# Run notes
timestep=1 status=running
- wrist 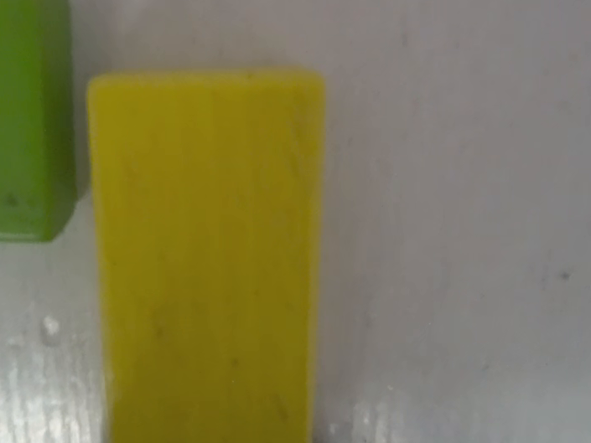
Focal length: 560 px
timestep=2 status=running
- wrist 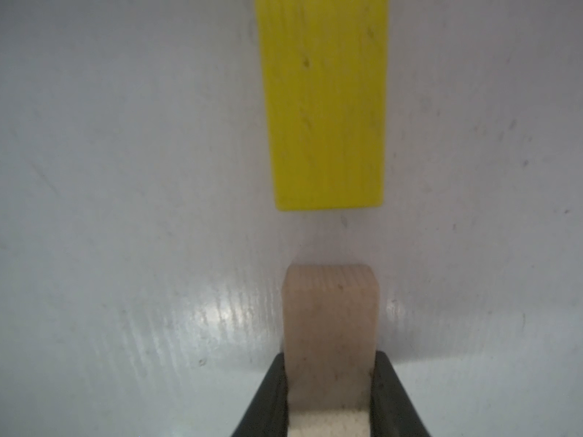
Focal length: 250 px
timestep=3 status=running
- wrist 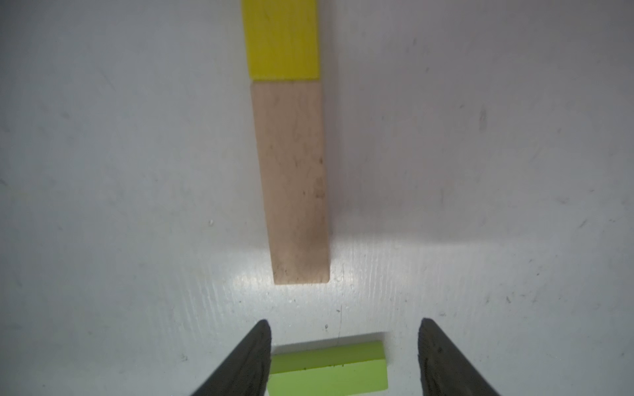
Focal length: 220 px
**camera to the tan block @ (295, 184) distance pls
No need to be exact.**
approximately 101 mm

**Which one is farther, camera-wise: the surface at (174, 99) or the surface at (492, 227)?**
the surface at (492, 227)

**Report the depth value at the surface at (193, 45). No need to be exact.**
approximately 95 mm

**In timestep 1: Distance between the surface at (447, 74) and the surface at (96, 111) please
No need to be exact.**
approximately 50 mm

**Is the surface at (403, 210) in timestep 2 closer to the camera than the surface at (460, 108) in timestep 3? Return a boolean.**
true

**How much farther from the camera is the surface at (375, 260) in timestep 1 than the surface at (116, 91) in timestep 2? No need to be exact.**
23 mm

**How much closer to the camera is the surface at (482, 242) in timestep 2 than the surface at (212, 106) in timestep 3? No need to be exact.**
23 mm

